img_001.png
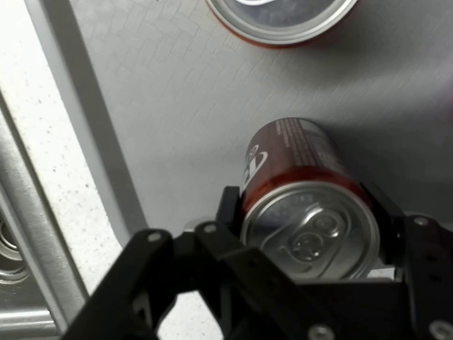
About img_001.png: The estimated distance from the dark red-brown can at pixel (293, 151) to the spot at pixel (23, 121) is 0.206 m.
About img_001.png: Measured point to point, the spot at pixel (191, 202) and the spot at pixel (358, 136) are 0.124 m apart.
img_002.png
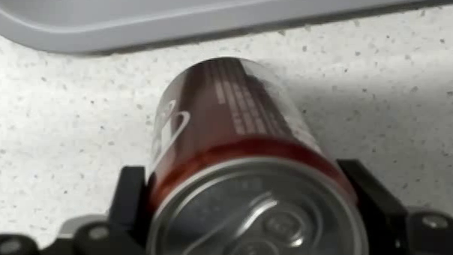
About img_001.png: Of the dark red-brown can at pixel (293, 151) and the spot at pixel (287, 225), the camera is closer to the spot at pixel (287, 225).
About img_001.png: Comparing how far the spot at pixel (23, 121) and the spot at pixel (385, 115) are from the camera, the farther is the spot at pixel (23, 121).
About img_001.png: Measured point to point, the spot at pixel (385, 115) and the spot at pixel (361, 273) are 0.114 m apart.
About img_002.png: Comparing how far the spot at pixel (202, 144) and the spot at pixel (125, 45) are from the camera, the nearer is the spot at pixel (202, 144).
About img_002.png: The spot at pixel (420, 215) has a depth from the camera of 0.135 m.
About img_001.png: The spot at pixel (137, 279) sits 0.097 m from the camera.
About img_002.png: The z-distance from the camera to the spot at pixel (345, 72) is 0.242 m.
